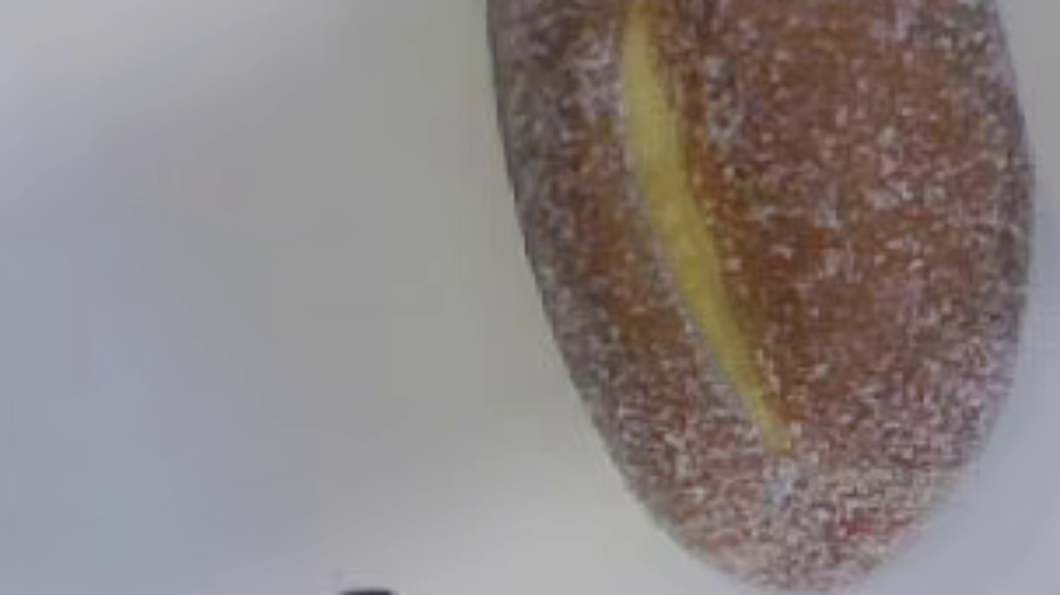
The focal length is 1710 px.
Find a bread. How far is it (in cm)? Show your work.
Position in the image: (757, 110)
Opposite edges: (517, 193), (1012, 83)
Size in the image = √((1012 − 517)² + (193 − 83)²) = 507 px
Real size ≈ 5.8 cm
Depth = focal length × real size ÷ size in the image = 1710 × 5.8 ÷ 507 = 19.6 cm
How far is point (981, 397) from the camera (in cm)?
20.4
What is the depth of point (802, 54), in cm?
18.6
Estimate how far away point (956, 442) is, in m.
0.20
